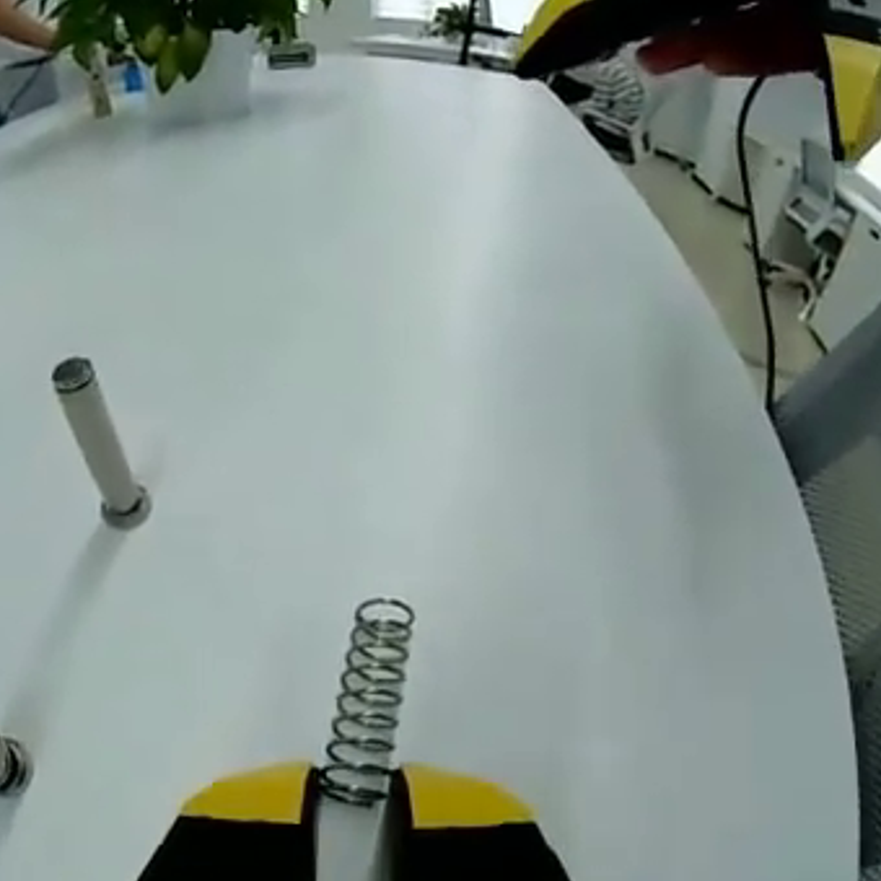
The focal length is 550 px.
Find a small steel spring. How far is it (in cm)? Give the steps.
Pixel: (371, 695)
Endpoints: (338, 696), (400, 706)
Size in pixels = sqrt((400 - 338)^2 + (706 - 696)^2) = 63 px
Physical size: about 1.5 cm
Depth = focal length * physical size / size in pixels = 550 * 1.5 / 63 = 13.1 cm
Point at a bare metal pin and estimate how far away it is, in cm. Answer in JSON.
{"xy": [99, 444], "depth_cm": 13.7}
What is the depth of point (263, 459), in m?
0.181
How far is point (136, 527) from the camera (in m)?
0.161
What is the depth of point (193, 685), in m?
0.132
